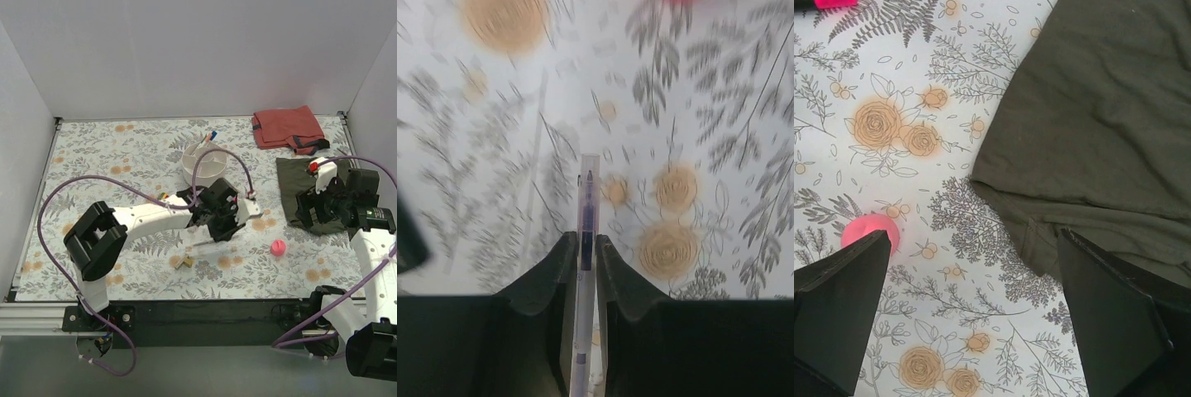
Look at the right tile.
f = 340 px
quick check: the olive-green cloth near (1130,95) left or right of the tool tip Looks like right.
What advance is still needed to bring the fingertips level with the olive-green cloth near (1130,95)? 161 mm in the pointing direction.
